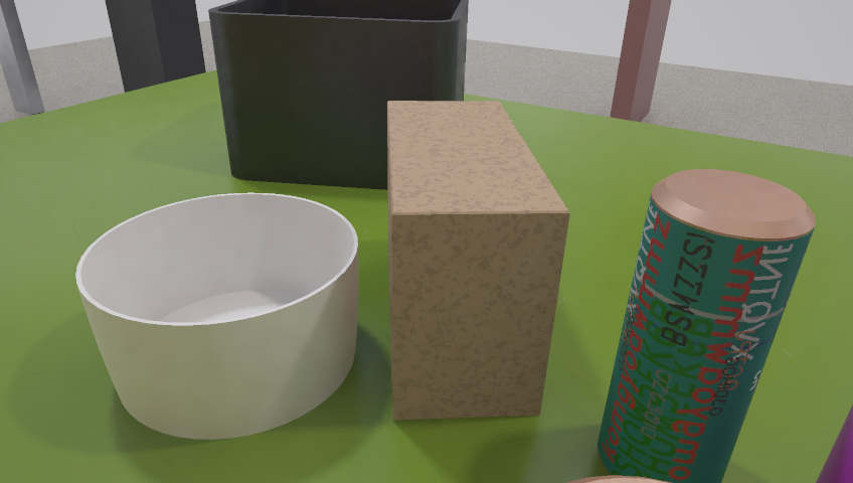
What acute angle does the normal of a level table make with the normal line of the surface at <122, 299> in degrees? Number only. 86
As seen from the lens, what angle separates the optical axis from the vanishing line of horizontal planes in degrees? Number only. 28
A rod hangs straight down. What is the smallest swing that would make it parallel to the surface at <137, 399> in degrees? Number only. 4
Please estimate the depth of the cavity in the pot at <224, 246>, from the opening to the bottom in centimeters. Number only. 6.6
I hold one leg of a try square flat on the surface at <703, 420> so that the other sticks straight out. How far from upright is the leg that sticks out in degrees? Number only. 90
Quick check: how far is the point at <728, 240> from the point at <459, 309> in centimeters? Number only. 11.4
